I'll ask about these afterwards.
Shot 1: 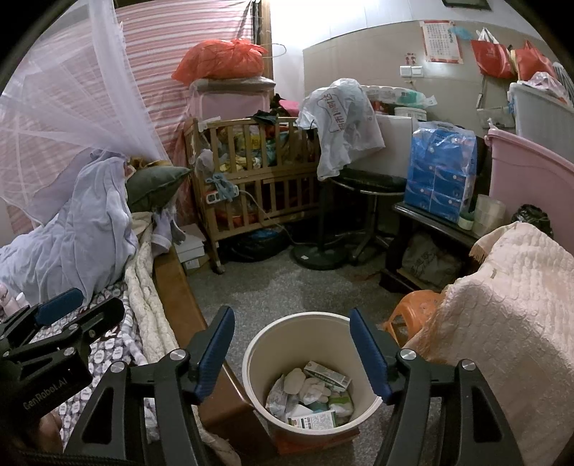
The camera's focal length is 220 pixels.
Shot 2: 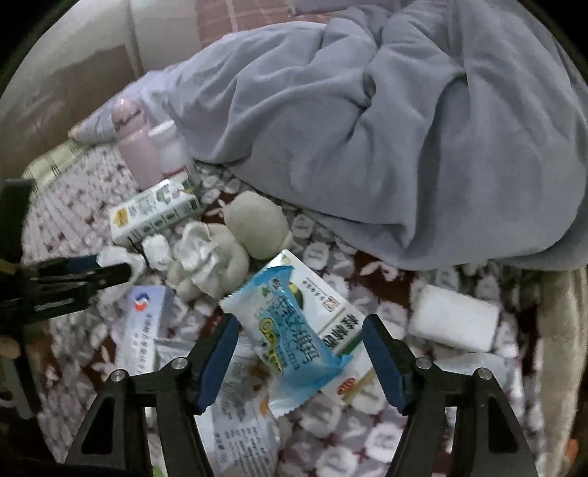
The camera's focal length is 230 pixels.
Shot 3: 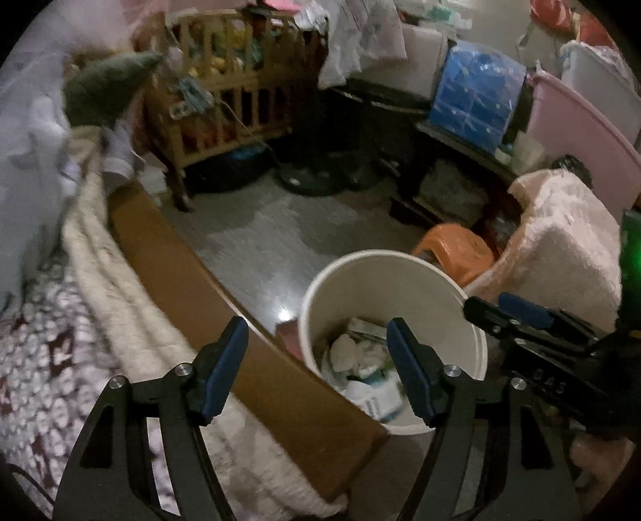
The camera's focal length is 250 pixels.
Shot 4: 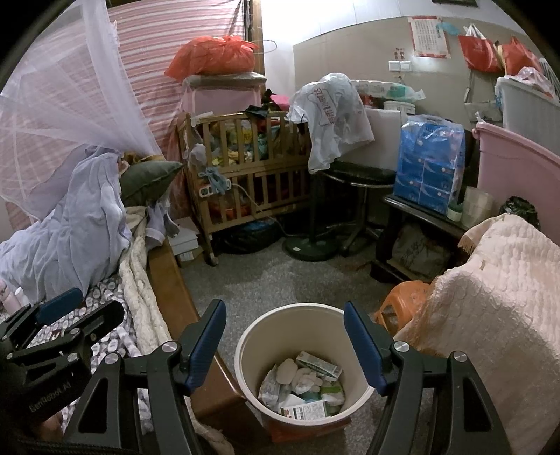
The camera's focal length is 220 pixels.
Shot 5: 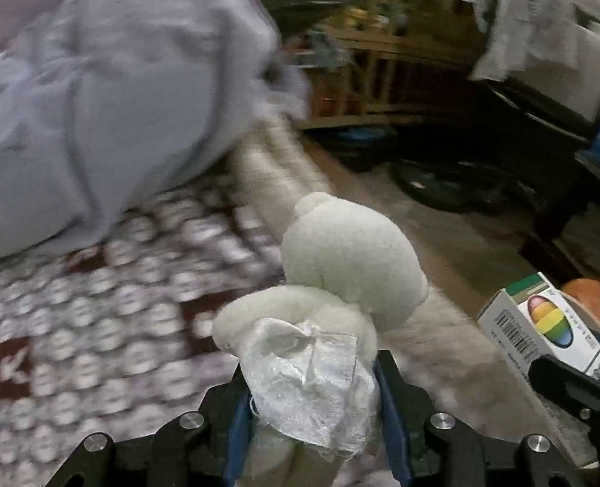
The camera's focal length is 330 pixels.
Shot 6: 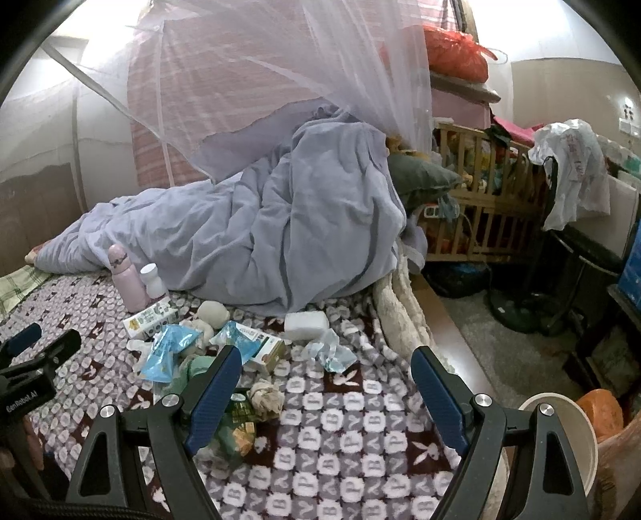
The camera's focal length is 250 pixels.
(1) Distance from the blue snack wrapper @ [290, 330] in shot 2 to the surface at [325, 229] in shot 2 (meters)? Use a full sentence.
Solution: Measured point to point, the surface at [325, 229] in shot 2 and the blue snack wrapper @ [290, 330] in shot 2 are 0.123 m apart.
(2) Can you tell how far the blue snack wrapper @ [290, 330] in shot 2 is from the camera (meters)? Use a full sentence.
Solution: The depth at the blue snack wrapper @ [290, 330] in shot 2 is 0.105 m.
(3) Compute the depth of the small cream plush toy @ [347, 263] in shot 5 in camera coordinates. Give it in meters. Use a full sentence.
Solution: Along the camera's viewing axis, the small cream plush toy @ [347, 263] in shot 5 is 0.107 m out.
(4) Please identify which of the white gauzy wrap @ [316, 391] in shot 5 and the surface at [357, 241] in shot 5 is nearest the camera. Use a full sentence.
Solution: Measured from the camera, the closer of the white gauzy wrap @ [316, 391] in shot 5 and the surface at [357, 241] in shot 5 is the white gauzy wrap @ [316, 391] in shot 5.
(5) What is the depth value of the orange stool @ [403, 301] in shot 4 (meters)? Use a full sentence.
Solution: The range from the camera to the orange stool @ [403, 301] in shot 4 is 0.657 m.
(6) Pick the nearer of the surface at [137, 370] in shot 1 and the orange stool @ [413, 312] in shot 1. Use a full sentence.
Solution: Of the surface at [137, 370] in shot 1 and the orange stool @ [413, 312] in shot 1, the lower depth value goes to the surface at [137, 370] in shot 1.
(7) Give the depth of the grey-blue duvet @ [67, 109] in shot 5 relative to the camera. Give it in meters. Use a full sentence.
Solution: The depth at the grey-blue duvet @ [67, 109] in shot 5 is 0.228 m.
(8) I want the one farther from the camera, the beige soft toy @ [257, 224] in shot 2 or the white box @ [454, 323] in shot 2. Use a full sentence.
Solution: Looking at the beige soft toy @ [257, 224] in shot 2 and the white box @ [454, 323] in shot 2, the one further back is the beige soft toy.
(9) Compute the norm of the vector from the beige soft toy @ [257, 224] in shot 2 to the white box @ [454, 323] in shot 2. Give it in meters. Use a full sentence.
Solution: The beige soft toy @ [257, 224] in shot 2 and the white box @ [454, 323] in shot 2 sit about 0.156 m from each other.
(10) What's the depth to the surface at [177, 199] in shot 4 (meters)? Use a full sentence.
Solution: The depth at the surface at [177, 199] in shot 4 is 1.437 m.
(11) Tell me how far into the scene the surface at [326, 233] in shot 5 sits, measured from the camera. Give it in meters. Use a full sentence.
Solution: Measured from the camera, the surface at [326, 233] in shot 5 is 0.109 m away.
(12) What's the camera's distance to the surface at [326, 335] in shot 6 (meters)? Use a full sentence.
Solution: The surface at [326, 335] in shot 6 appears at a camera distance of 0.333 m.
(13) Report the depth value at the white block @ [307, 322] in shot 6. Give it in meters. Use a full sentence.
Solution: The camera sees the white block @ [307, 322] in shot 6 at a depth of 0.344 m.
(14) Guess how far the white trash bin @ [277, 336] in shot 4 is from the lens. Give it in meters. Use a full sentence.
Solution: From the look of it, the white trash bin @ [277, 336] in shot 4 is 0.460 m from the camera.
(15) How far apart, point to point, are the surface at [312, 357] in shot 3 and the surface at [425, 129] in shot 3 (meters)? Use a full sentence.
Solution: In the real scene, the surface at [312, 357] in shot 3 and the surface at [425, 129] in shot 3 are separated by 0.835 m, point to point.
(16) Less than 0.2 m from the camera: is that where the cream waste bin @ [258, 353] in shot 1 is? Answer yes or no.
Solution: no
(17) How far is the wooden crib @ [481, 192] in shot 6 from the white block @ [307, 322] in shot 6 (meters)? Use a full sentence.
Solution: The distance from the wooden crib @ [481, 192] in shot 6 to the white block @ [307, 322] in shot 6 is 1.000 m.
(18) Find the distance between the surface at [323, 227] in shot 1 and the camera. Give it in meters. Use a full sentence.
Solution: The depth at the surface at [323, 227] in shot 1 is 1.257 m.
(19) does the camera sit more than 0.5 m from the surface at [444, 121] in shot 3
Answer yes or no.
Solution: yes
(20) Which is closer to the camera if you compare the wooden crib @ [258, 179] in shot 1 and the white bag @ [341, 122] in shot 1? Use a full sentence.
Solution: Of the wooden crib @ [258, 179] in shot 1 and the white bag @ [341, 122] in shot 1, nearest the camera position is the white bag.
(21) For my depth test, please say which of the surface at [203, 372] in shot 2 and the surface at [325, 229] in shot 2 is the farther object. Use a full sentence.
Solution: Out of the surface at [203, 372] in shot 2 and the surface at [325, 229] in shot 2, the one further from the camera is the surface at [325, 229] in shot 2.
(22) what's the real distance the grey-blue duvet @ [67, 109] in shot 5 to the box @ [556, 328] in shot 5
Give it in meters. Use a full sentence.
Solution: The distance from the grey-blue duvet @ [67, 109] in shot 5 to the box @ [556, 328] in shot 5 is 0.389 m.
